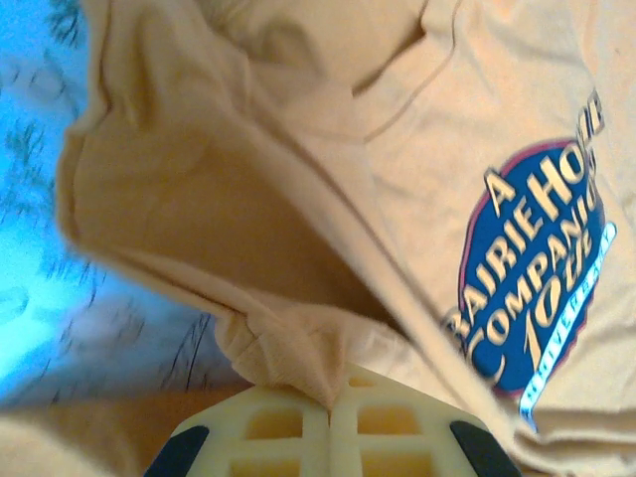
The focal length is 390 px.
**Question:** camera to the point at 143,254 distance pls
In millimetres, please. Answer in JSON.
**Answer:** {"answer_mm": 121}

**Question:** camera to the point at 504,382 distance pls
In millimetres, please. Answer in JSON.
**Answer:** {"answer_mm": 245}

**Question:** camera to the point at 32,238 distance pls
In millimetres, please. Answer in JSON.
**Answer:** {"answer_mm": 102}

